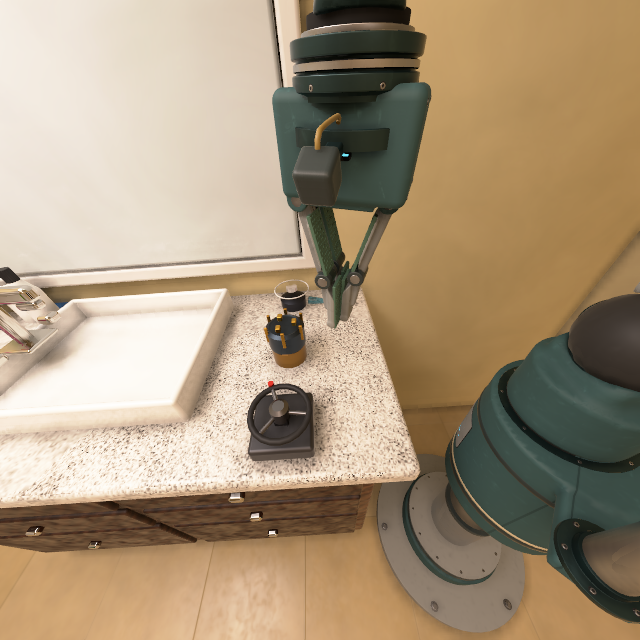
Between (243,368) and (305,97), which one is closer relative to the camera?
(305,97)

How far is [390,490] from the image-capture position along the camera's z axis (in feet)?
3.66

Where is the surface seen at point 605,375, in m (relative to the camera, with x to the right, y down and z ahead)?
(0.391, 0.076, 0.327)

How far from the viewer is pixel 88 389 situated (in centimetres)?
58.7

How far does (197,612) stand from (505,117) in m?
1.86

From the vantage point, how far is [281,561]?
99.1 cm

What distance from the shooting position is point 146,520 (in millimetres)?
696

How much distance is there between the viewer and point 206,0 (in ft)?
1.40

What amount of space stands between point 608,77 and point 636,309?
0.64m

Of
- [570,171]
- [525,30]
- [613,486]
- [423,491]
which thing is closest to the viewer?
[613,486]

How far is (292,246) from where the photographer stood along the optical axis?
727 mm

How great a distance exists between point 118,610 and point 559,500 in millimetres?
1516

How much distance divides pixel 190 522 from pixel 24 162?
3.410ft

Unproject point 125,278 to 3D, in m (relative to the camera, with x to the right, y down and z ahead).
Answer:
(-0.625, -0.133, 0.768)

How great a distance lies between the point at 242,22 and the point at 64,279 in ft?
2.80

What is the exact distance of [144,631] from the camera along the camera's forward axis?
873 mm

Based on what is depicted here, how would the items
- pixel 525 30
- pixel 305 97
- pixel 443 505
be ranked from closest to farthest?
pixel 305 97
pixel 525 30
pixel 443 505

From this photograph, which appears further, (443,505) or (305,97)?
(443,505)

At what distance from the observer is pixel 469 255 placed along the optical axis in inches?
32.08

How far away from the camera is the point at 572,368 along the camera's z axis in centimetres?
36.7

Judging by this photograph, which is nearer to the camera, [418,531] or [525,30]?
[525,30]

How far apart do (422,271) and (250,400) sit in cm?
70.1

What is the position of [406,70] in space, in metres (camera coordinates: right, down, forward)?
(0.054, -0.156, 0.149)
